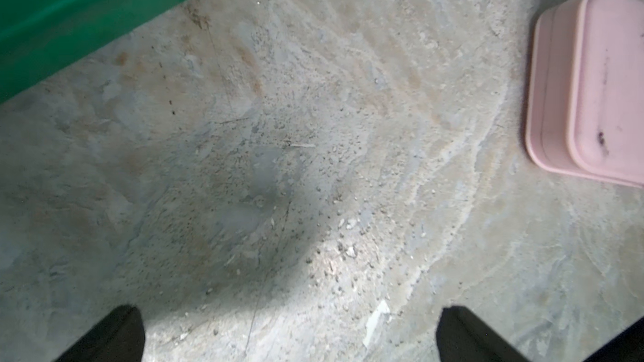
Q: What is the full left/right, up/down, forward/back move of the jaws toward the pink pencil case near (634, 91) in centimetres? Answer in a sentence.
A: Seen from the gripper's frame, the fingertips reach the pink pencil case by moving 17.7 cm to the right, 3.8 cm up and 9.2 cm forward.
